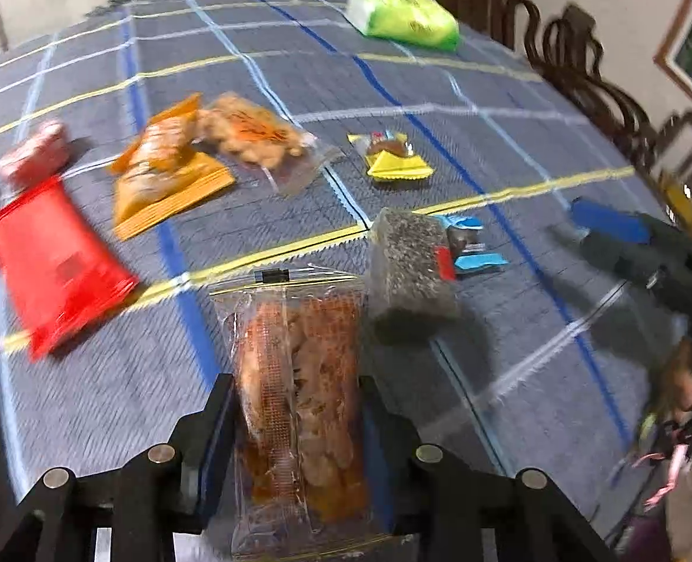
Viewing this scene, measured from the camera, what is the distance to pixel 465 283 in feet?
0.655

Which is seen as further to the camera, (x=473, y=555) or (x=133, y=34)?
(x=133, y=34)

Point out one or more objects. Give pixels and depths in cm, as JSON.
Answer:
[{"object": "blue plaid tablecloth", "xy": [417, 70], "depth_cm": 34.9}, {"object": "red packet", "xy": [55, 258], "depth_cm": 13.3}, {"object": "grey seed bar", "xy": [408, 267], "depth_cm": 16.2}, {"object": "blue wrapper", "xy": [473, 247], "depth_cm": 18.3}, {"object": "yellow candy", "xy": [396, 161], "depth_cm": 21.2}, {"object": "green bag", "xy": [402, 17], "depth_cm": 35.9}]

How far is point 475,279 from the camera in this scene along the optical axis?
20.3 cm

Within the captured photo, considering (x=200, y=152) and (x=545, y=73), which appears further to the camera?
(x=545, y=73)

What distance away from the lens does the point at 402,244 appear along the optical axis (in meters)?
0.168

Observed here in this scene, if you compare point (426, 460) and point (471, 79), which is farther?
point (471, 79)

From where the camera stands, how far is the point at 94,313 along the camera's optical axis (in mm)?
131

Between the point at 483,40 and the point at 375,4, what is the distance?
1.038ft

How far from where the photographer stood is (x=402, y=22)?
1.189ft

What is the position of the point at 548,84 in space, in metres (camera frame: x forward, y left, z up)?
(0.499, -0.369, 0.342)

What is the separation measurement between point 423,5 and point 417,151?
0.304m

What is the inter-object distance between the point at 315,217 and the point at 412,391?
0.105 meters

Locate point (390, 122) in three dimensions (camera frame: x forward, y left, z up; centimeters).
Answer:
(27.0, -3.8, 12.6)

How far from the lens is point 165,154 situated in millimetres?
161

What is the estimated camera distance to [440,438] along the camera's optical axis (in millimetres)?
149

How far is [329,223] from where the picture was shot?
198mm

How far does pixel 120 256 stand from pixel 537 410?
0.765ft
